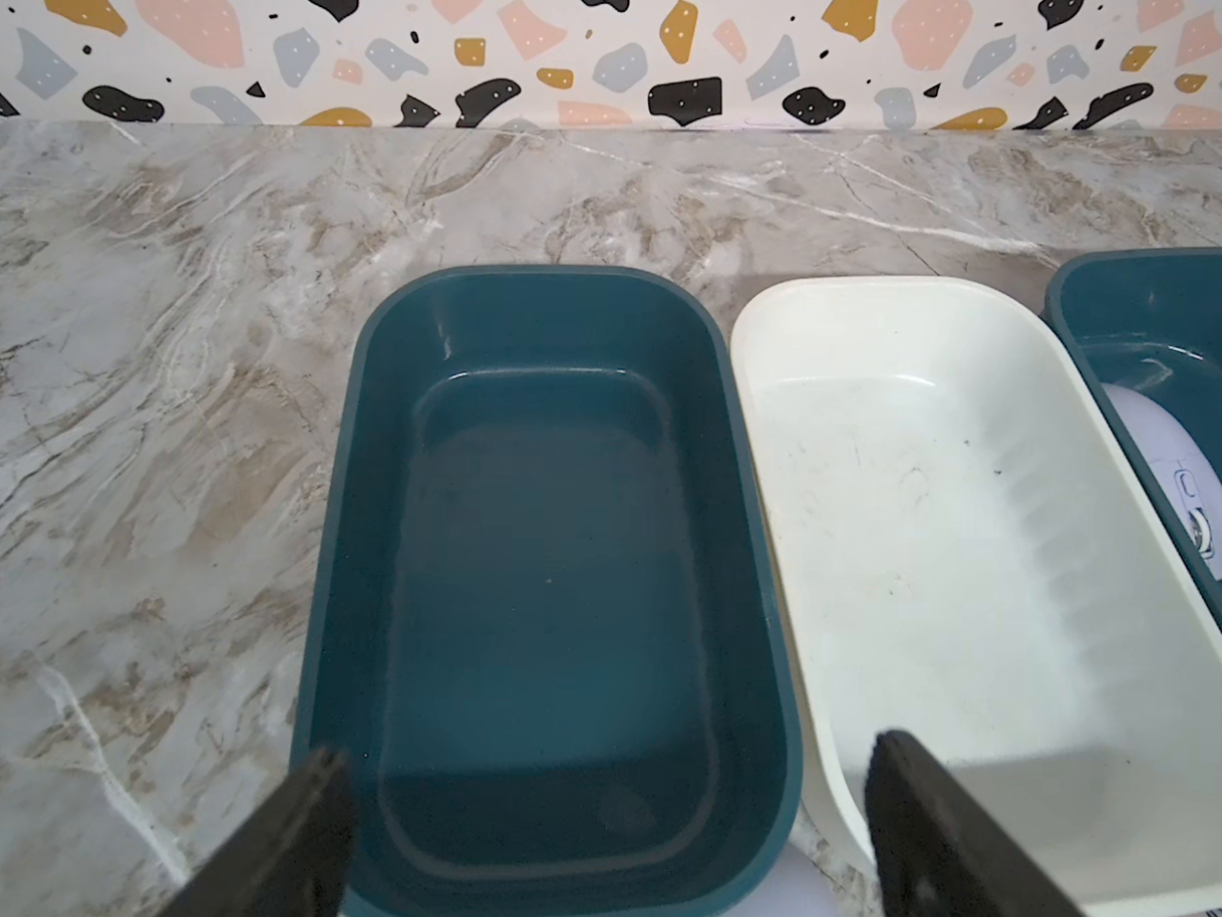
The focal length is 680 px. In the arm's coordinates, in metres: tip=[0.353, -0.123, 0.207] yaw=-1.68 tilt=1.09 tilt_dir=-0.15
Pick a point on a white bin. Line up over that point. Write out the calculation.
White bin: at (993, 609)
Going straight down, the gripper lands at: (559, 860)
Error right in the picture ~ 0.199 m
Error up in the picture ~ 0.092 m
Picture right, in the arm's axes = (cos(yaw), sin(yaw)) = (cos(-1.68), sin(-1.68)) = (-0.109, -0.994)
Picture up, in the arm's axes = (-sin(yaw), cos(yaw)) = (0.994, -0.109)
Move = error right * picture right + error up * picture up = 0.199 * (-0.109, -0.994) + 0.092 * (0.994, -0.109) = (0.070, -0.208) m
Target = tip + move = (0.353, -0.123) + (0.070, -0.208) = (0.423, -0.331) m
Distance to move = sqrt(0.070**2 + (-0.208)**2) = 0.219 m
Lined up before the move (within 0.02 m)? 0.219 >= 0.02, so no
